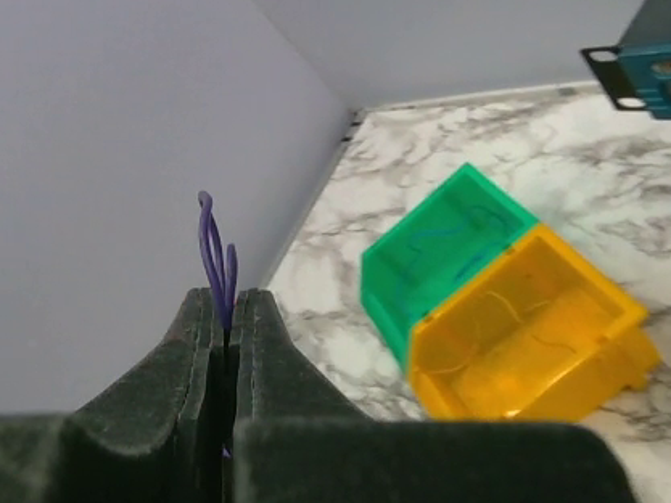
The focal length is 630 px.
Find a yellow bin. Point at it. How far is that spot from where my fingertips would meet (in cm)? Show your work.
Where the fingertips would meet: pixel (235, 304), depth ≈ 14.9 cm
Yellow bin: pixel (538, 341), depth ≈ 54.2 cm
Forward = object depth - fingertip depth = 54.2 - 14.9 = 39.3 cm
Right of the fingertips ≈ 24.5 cm
Down from the fingertips ≈ 8.5 cm
Total distance = sqrt(forward^2 + right^2 + down^2) = sqrt(39.3^2 + 24.5^2 + 8.5^2) = 47.1 cm
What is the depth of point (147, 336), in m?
0.83
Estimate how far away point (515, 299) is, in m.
0.54
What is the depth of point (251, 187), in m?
0.91
